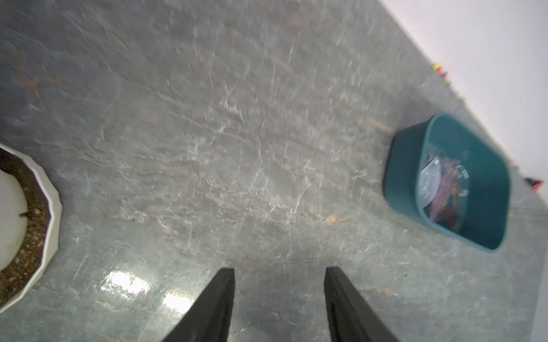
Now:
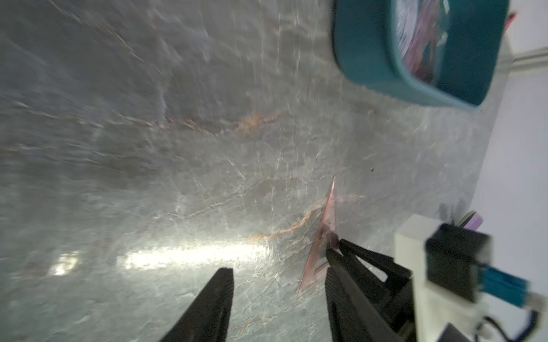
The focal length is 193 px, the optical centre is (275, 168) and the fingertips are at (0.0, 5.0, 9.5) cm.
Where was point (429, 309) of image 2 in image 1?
out of view
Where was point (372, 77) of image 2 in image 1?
[406, 212]
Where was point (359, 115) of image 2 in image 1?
[397, 231]
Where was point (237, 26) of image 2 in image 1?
[336, 174]
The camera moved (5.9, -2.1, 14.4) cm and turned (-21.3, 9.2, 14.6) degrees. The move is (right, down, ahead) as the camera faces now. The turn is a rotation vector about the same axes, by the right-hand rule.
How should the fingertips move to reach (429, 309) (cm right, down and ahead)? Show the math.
Same point in image 1: out of view, so can't triangulate
Estimated depth ≈ 13.3 cm
Right of the camera ≈ 10.7 cm
Down from the camera ≈ 9.1 cm
Offset = (right, down, depth) - fingertips = (10.7, 9.1, 13.3) - (0.0, 5.0, 9.5) = (10.7, 4.1, 3.8) cm
Between the fingers? no
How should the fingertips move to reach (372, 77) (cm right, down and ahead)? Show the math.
Same point in image 1: (406, 212)
Lens distortion: small, but non-square pixels can throw off triangulation
Estimated depth ≈ 17.4 cm
Right of the camera ≈ 8.8 cm
Down from the camera ≈ -7.7 cm
Offset = (right, down, depth) - fingertips = (8.8, -7.7, 17.4) - (0.0, 5.0, 9.5) = (8.8, -12.7, 7.9) cm
Between the fingers? no
